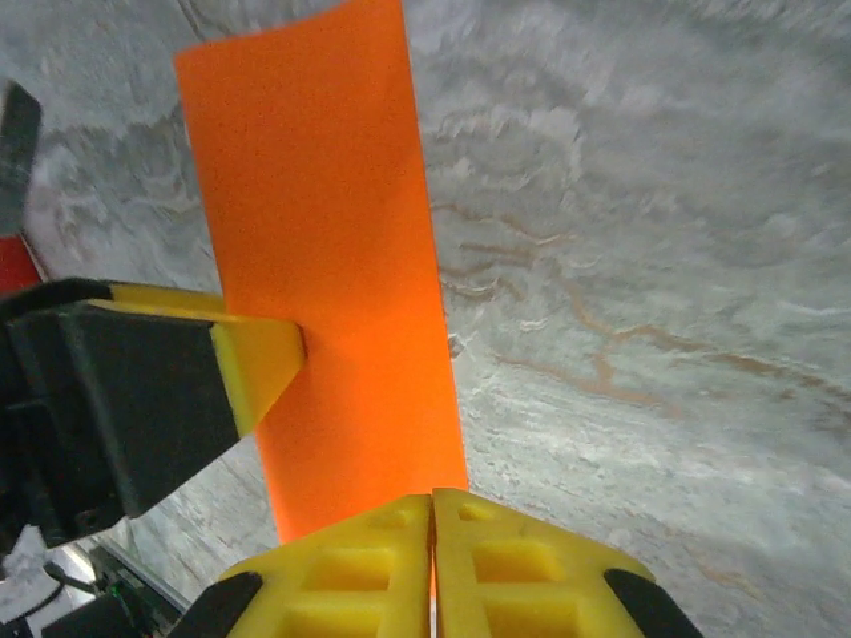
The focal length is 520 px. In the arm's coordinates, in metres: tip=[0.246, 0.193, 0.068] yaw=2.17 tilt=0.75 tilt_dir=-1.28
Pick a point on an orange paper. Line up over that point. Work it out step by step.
Orange paper: pixel (302, 113)
Where the gripper would land: (572, 418)
Gap right in the image: about -0.091 m
Gap up in the image: about 0.084 m
Image right, in the arm's axes = (cos(yaw), sin(yaw)) = (cos(2.17), sin(2.17)) = (-0.564, 0.826)
Image up, in the arm's axes = (-sin(yaw), cos(yaw)) = (-0.826, -0.564)
Move = gap right * image right + gap up * image up = -0.091 * (-0.564, 0.826) + 0.084 * (-0.826, -0.564) = (-0.018, -0.123) m
New position = tip + move = (0.246, 0.193) + (-0.018, -0.123) = (0.228, 0.070) m
Distance to move = sqrt((-0.018)^2 + (-0.123)^2) = 0.124 m
Lined up before moving (within 0.02 m)? 0.124 >= 0.02, so no
